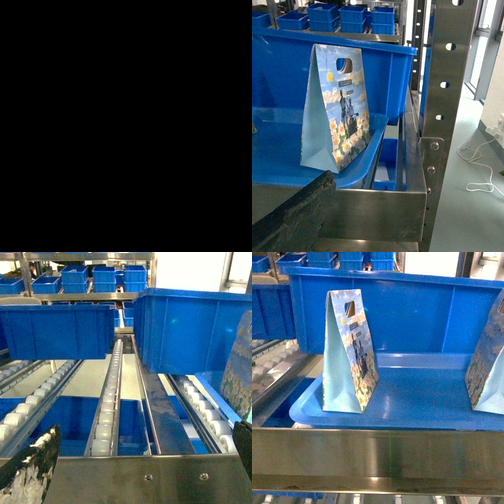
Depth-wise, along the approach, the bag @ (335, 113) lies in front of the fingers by 16 centimeters.
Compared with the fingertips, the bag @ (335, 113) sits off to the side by 10 centimeters to the left.
